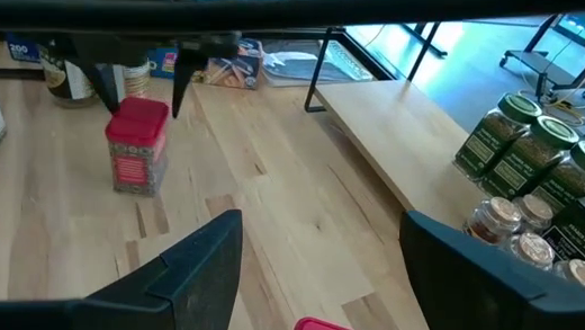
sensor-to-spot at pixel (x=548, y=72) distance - 308.9 cm
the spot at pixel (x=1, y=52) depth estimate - 50.2 cm
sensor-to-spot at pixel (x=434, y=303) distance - 8.6 cm
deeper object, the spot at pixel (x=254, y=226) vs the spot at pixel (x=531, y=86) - the spot at pixel (x=531, y=86)
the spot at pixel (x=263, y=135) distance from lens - 50.9 cm
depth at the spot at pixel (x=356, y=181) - 48.4 cm
